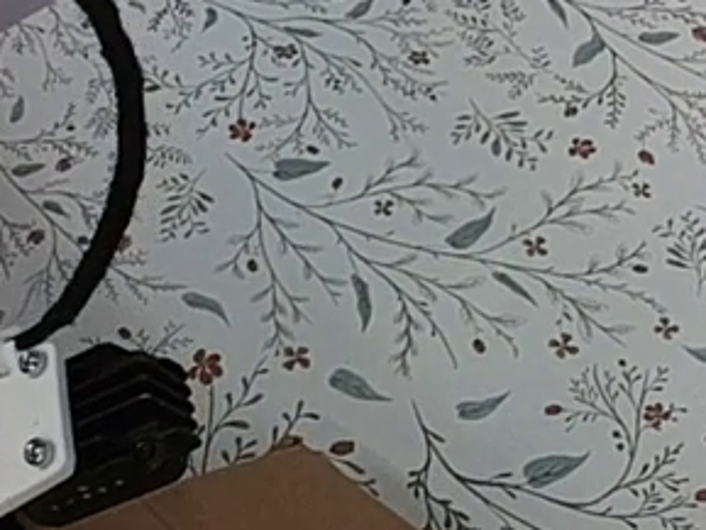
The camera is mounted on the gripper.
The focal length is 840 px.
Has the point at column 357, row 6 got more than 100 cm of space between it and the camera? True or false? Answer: false
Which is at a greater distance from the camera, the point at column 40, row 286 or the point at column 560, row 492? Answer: point at column 40, row 286
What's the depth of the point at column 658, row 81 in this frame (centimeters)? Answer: 50.7
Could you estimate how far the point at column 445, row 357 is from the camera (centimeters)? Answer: 40.7
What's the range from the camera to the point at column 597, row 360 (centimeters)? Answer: 39.7
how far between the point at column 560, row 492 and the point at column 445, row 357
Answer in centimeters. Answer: 8.8
